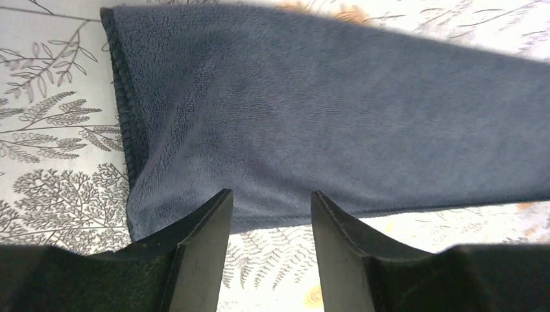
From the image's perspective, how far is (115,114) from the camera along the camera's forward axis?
0.15m

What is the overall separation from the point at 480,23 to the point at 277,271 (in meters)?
0.25

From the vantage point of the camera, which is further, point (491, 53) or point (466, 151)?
point (466, 151)

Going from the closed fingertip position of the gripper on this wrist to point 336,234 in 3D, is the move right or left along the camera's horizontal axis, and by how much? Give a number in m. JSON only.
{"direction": "right", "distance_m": 0.021}

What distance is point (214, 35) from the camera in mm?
152

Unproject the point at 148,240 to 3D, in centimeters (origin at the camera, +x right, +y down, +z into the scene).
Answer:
(-3.7, 2.4, 8.0)

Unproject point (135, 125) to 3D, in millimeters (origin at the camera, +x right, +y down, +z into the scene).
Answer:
(-78, -19, 154)

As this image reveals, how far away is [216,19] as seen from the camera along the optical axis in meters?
0.15

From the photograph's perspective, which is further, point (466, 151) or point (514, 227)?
point (514, 227)

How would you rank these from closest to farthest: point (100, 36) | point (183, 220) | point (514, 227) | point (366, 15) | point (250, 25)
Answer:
1. point (183, 220)
2. point (100, 36)
3. point (250, 25)
4. point (366, 15)
5. point (514, 227)

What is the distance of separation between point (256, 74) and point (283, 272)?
0.562 feet

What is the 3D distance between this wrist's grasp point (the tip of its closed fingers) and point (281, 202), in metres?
0.07

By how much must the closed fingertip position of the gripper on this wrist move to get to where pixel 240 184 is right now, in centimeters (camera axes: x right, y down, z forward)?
(-2.3, -0.2, 4.6)

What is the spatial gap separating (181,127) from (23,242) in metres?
0.12

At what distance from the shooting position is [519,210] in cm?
34.5

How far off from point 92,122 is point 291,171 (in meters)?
0.13

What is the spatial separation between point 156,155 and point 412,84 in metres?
0.19

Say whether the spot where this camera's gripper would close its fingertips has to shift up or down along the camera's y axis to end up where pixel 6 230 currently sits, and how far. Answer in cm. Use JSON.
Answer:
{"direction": "down", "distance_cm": 2.1}

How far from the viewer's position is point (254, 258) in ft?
0.75

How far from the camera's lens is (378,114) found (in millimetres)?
209

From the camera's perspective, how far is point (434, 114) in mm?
226

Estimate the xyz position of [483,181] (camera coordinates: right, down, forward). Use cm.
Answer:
(21.7, 2.4, 29.0)

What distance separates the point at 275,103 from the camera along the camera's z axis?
0.18m

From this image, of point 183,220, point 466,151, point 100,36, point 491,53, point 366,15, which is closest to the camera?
point 183,220

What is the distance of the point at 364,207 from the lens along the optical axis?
245 mm

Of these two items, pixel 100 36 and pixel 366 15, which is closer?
pixel 100 36

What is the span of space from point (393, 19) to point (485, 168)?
0.20 metres
